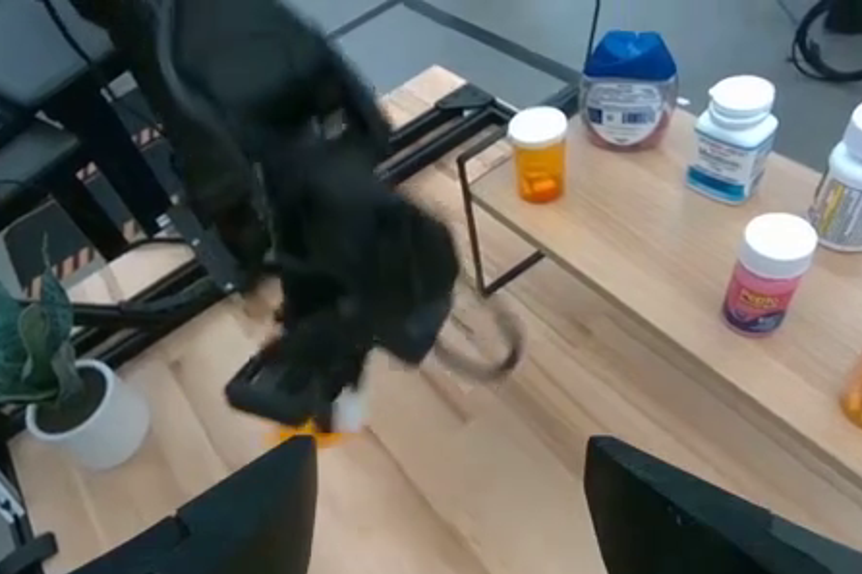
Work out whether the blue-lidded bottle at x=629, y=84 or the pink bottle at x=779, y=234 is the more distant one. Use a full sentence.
Measured from the camera, the farther of the blue-lidded bottle at x=629, y=84 and the pink bottle at x=779, y=234 is the blue-lidded bottle.
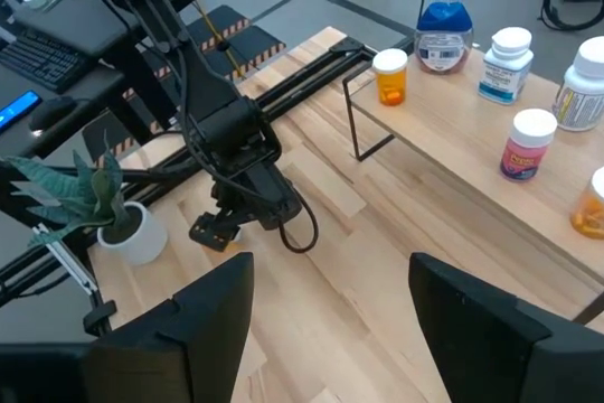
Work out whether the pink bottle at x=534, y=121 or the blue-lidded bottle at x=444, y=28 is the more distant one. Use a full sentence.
Measured from the camera, the farther of the pink bottle at x=534, y=121 and the blue-lidded bottle at x=444, y=28 is the blue-lidded bottle.
